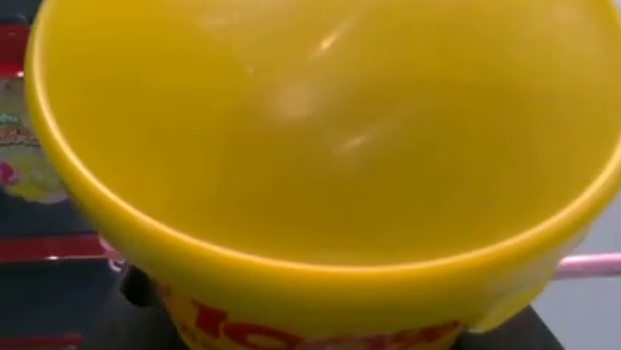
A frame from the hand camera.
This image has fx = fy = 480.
[request] Is the spot at pixel (21, 12) more in the foreground than the spot at pixel (5, 172)?
[reply] Yes
[request] Check whether the distance from the camera to the spot at pixel (11, 195) exceeds 0.29 m.
[reply] Yes
[request] delta depth the spot at pixel (586, 287) vs the spot at pixel (22, 312)? Reply in plain English.
[reply] The distance from the camera to the spot at pixel (586, 287) exceeds that to the spot at pixel (22, 312) by 0.613 m.
[request] What's the depth of the spot at pixel (67, 346) in this frame? Reply in plain English.
[reply] The range from the camera to the spot at pixel (67, 346) is 0.992 m.
[request] What is the direct line distance between the spot at pixel (11, 195) and the spot at pixel (21, 12)? Reply in plain English.
[reply] The spot at pixel (11, 195) and the spot at pixel (21, 12) are 0.440 m apart.
[request] From the spot at pixel (5, 172), how far is the spot at pixel (586, 287)? Reply in plain English.
[reply] The estimated distance from the spot at pixel (586, 287) to the spot at pixel (5, 172) is 1.624 m.
[request] Estimate the true distance between the spot at pixel (67, 346) and the spot at pixel (22, 312). Reply in plain English.
[reply] The straight-line distance between the spot at pixel (67, 346) and the spot at pixel (22, 312) is 0.120 m.
